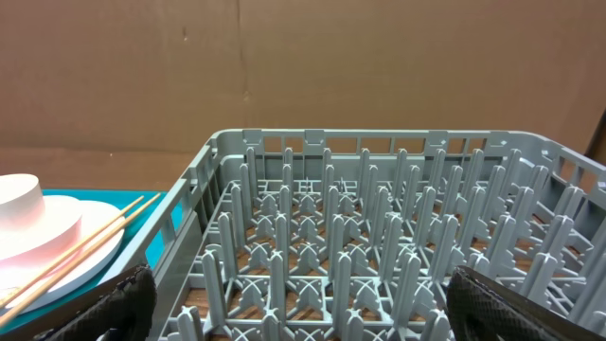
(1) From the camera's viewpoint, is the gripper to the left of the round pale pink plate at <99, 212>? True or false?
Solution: false
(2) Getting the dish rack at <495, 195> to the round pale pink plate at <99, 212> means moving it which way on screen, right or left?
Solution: left
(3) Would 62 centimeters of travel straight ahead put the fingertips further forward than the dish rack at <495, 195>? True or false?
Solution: true
